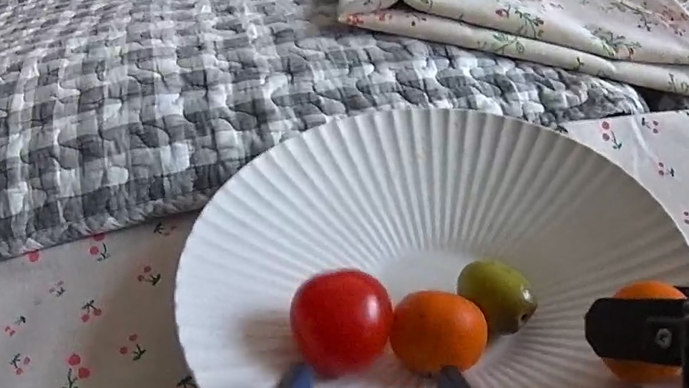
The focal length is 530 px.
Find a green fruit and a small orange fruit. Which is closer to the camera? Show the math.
Green fruit: at (495, 296), depth ≈ 21.1 cm
Small orange fruit: at (437, 331), depth ≈ 18.9 cm
Depths: 18.9 < 21.1
Answer: small orange fruit
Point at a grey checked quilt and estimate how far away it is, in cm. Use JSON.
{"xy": [59, 91], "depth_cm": 27.5}
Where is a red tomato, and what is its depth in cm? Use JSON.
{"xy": [340, 321], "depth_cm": 18.0}
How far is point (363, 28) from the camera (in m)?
0.337
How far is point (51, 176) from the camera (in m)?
0.254
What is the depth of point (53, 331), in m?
0.221
